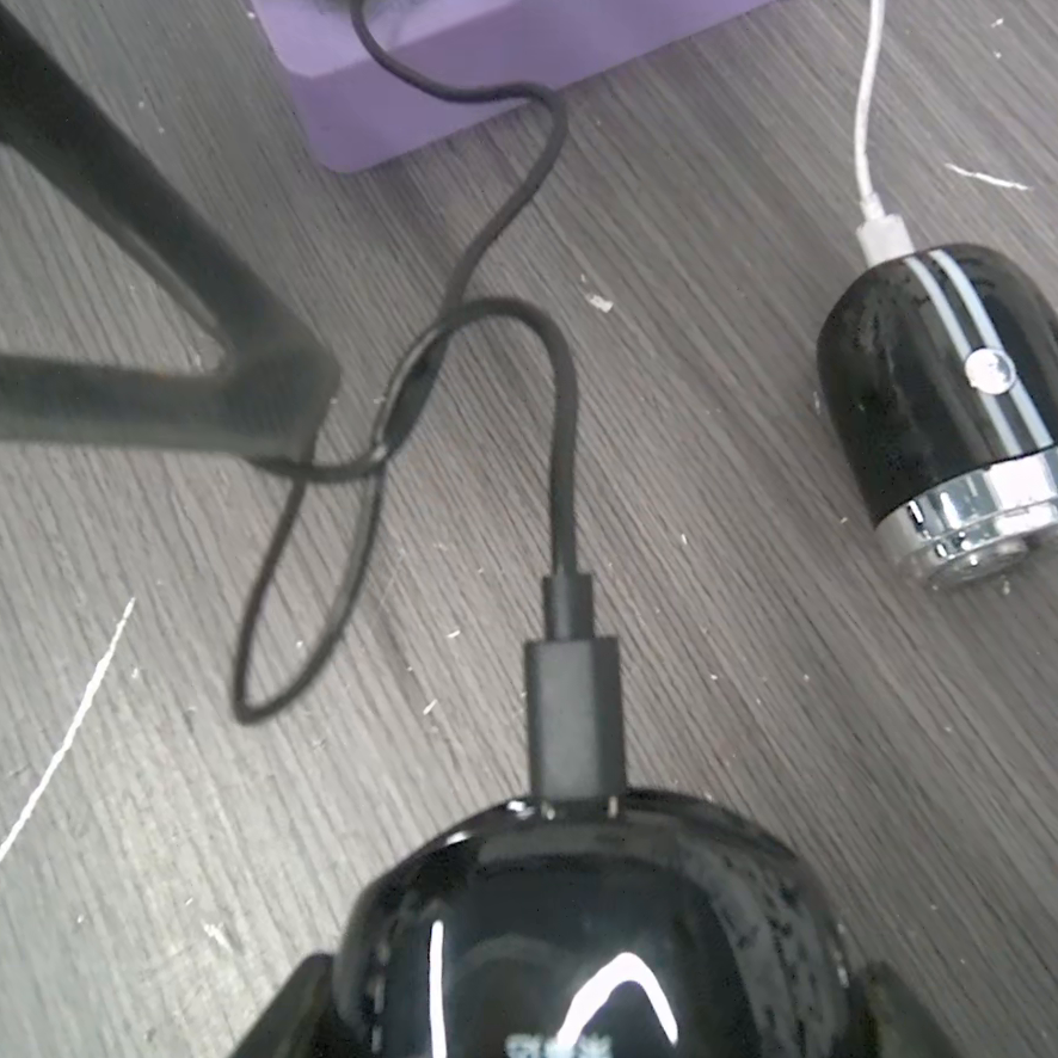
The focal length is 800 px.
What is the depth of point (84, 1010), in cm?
15.9
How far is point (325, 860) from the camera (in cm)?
16.9
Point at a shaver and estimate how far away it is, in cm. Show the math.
Pixel: (973, 420)
Edge pixels: (904, 256), (1027, 554)
Size in the image = √((1027 - 904)² + (554 - 256)²) = 322 px
Real size ≈ 6.6 cm
Depth = focal length × real size / size in the image = 800 × 6.6 / 322 = 16.4 cm
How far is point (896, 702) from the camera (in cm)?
18.1
